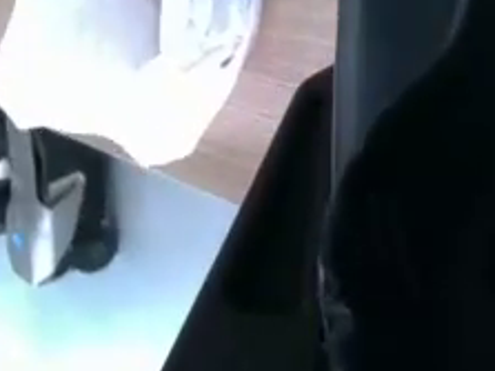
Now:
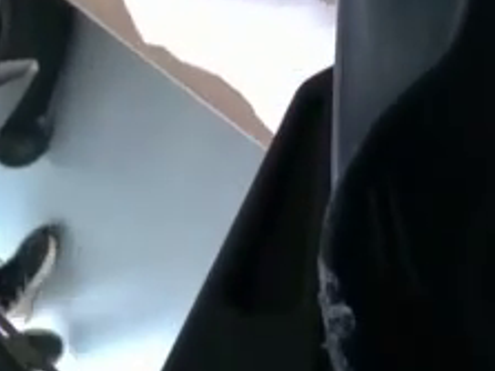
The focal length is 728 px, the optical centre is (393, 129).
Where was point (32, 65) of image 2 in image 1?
[78, 177]
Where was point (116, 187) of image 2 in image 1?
[185, 259]
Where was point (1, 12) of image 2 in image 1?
[35, 144]
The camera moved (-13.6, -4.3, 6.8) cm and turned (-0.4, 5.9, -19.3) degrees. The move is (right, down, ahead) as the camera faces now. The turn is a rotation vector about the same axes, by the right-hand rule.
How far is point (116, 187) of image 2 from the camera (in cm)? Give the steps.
In image 1: (185, 259)
Lens distortion: small
With the camera's turn undone = (185, 259) rotated by (0.4, -5.9, 19.3) degrees = (71, 167)
Disparity in x = 71 - 116 = -45 px
Pixels from centre = 71 - 393 = -322 px
Depth = (focal length * move right - pixels from centre * move ahead) / disparity = (728 * (-13.6) - (-322) * 6.8) / (-45) = (-9900.8 - (-2189.6)) / (-45) = -7711.2 / (-45) = 171.4 cm
